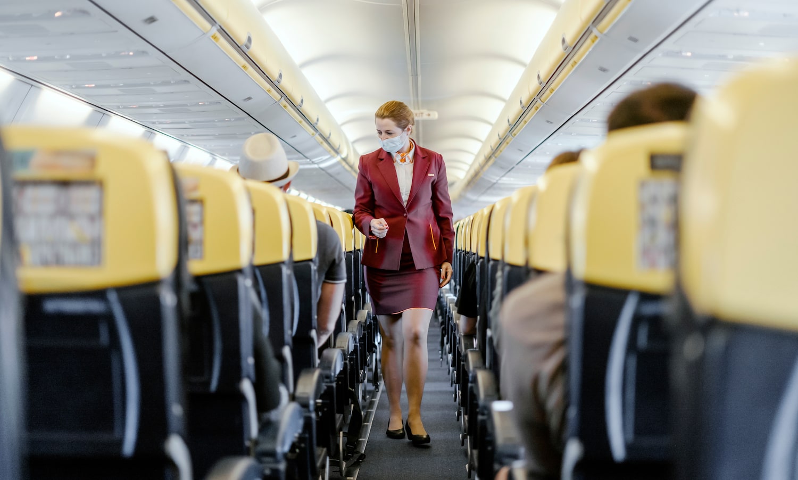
how long is the woman in red suit
(A) 1.81 m
(B) 2.77 m
(A) 1.81 m
Seen from the camera, which is farther off, the passenger wearing straw hat at column 329, row 249 or the yellow plastic seat trim at column 121, row 209?
(A) the yellow plastic seat trim
(B) the passenger wearing straw hat
(B) the passenger wearing straw hat
Can you measure the airplane seat at column 621, row 304 to the yellow plastic seat trim at column 121, row 209?
(A) 1.16 m
(B) 2.14 m
(C) 0.34 m
(D) 0.63 m
(A) 1.16 m
Ignore everything else; how wide is the woman in red suit?
(A) 0.15 m
(B) 0.08 m
(C) 0.27 m
(D) 0.47 m
(D) 0.47 m
Is the straw hat at column 266, row 160 or is the airplane seat at column 621, row 304 the farther one from the camera?
(A) the airplane seat
(B) the straw hat
(B) the straw hat
Confirm or deny: the straw hat at column 266, row 160 is wider than 0.1 m.
(A) No
(B) Yes
(B) Yes
the yellow plastic seat trim at column 121, row 209 how wide
(A) 0.37 m
(B) 0.11 m
(C) 0.20 m
(D) 0.68 m
(A) 0.37 m
